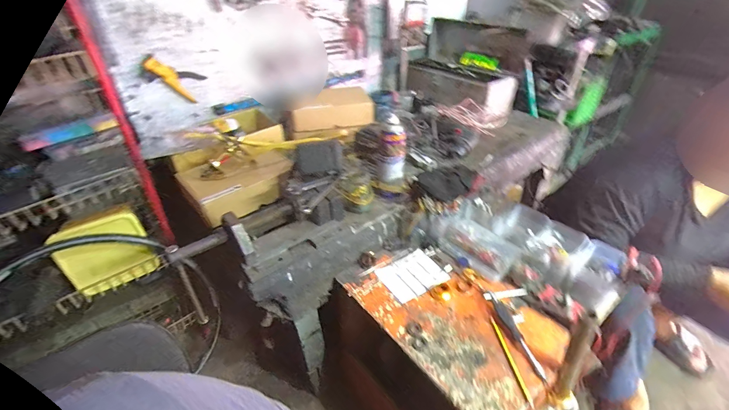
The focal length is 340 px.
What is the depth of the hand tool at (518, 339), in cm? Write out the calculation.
Edge pixels: (490, 292), (546, 381)
Actual size parallel to the image plane ≈ 20.3 cm
Apparent size = √((546 − 490)² + (381 − 292)²) = 105 px
Depth = focal length × actual size ÷ apparent size = 340 × 20.3 ÷ 105 = 65.7 cm
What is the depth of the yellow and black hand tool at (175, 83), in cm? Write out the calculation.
Edge pixels: (146, 55), (206, 79)
Actual size parallel to the image plane ≈ 19.4 cm
Apparent size = √((206 − 146)² + (79 − 55)²) = 65 px
Depth = focal length × actual size ÷ apparent size = 340 × 19.4 ÷ 65 = 101.5 cm
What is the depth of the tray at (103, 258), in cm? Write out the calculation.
Edge pixels: (59, 268), (147, 232)
Actual size parallel to the image plane ≈ 25.4 cm
Apparent size = √((147 − 59)² + (268 − 232)²) = 95 px
Depth = focal length × actual size ÷ apparent size = 340 × 25.4 ÷ 95 = 90.9 cm
